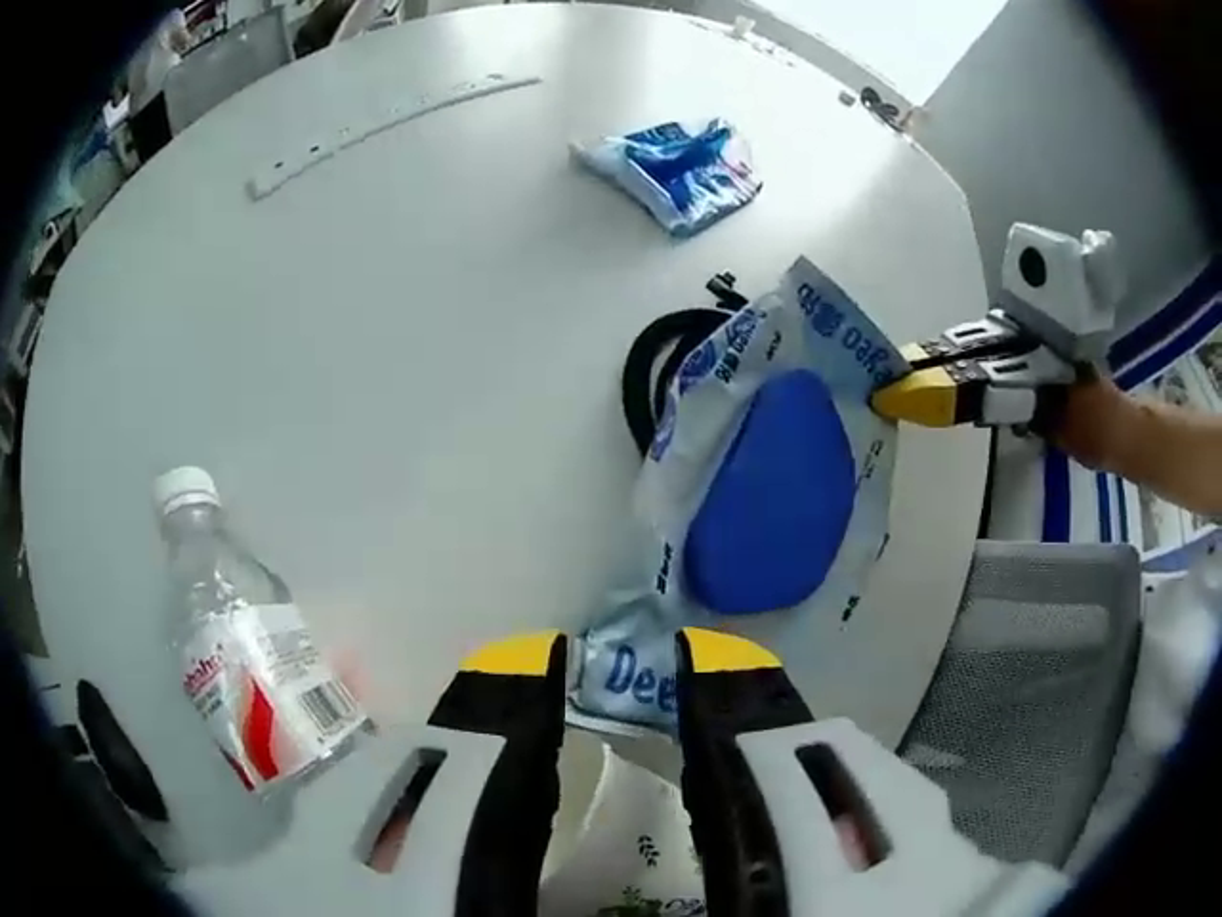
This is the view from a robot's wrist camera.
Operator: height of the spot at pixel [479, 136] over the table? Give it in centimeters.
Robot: 0.0 centimetres
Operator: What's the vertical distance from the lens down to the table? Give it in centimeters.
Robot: 15.2 centimetres
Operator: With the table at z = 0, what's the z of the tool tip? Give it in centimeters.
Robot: 2.2 centimetres
